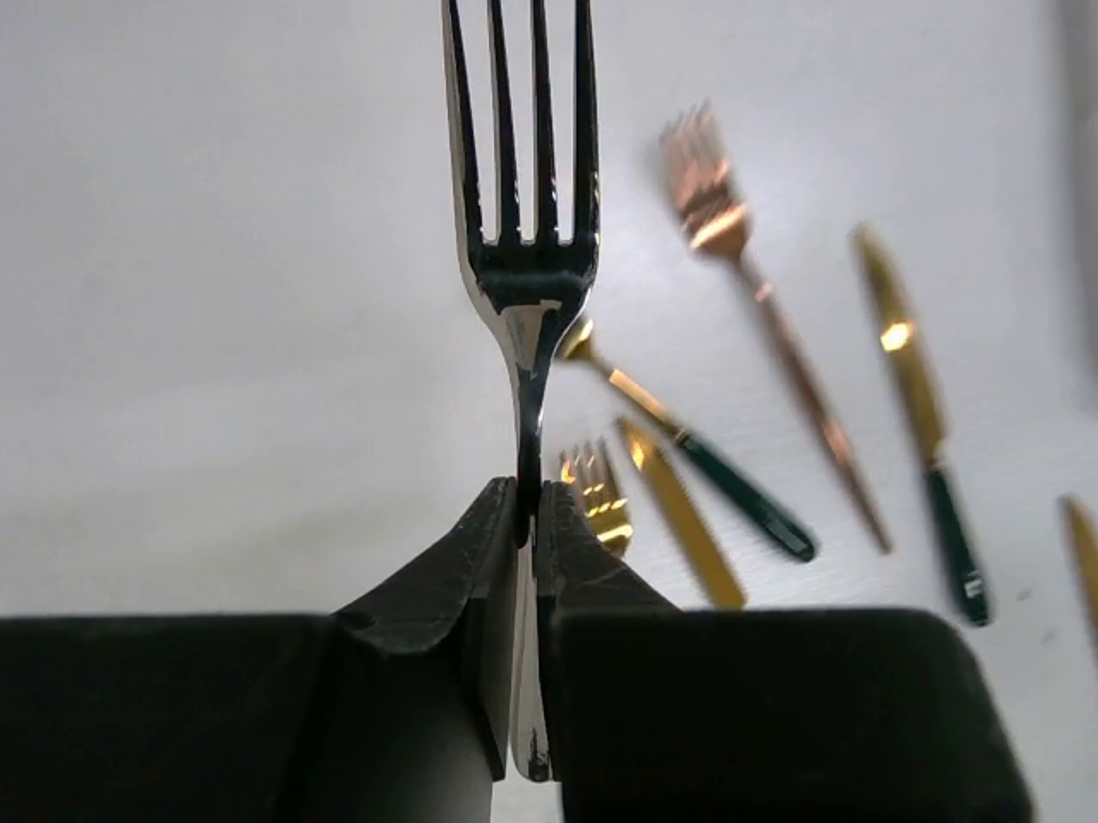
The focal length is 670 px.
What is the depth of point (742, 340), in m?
0.296
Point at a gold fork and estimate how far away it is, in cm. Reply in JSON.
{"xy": [711, 210], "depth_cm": 28.5}
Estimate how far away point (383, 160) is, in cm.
26.9
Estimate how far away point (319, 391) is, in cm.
27.4
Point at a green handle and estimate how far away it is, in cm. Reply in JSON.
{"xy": [748, 498], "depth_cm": 30.0}
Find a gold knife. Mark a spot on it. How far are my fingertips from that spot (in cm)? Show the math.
Where the fingertips would meet: pixel (527, 494), depth: about 14.9 cm
Gold knife: pixel (898, 324), depth: about 30.5 cm
Ahead = object depth - fingertip depth = 30.5 - 14.9 = 15.6 cm
Right of the fingertips: about 16.3 cm
Down from the fingertips: about -6.0 cm
Distance = sqrt(ahead^2 + right^2 + down^2) = sqrt(15.6^2 + 16.3^2 + (-6.0)^2) = 23.3 cm
